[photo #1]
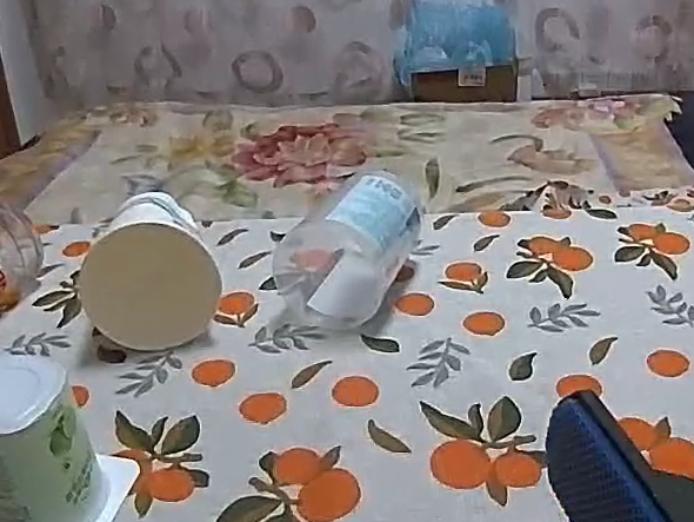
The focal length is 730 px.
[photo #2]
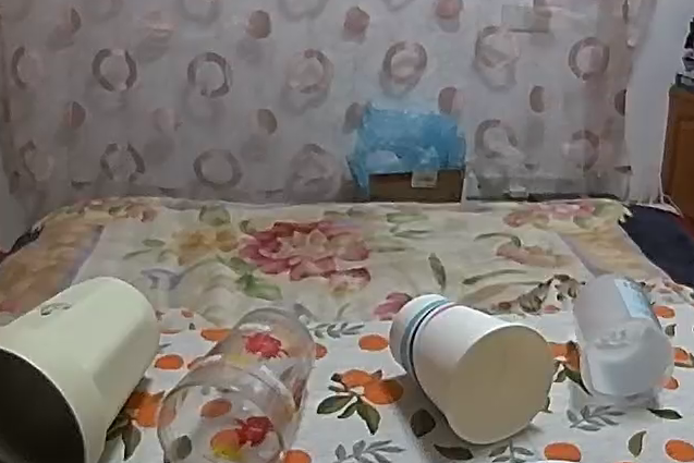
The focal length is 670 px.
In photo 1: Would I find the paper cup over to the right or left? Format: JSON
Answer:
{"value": "left"}
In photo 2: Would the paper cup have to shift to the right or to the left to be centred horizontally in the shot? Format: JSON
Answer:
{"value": "left"}
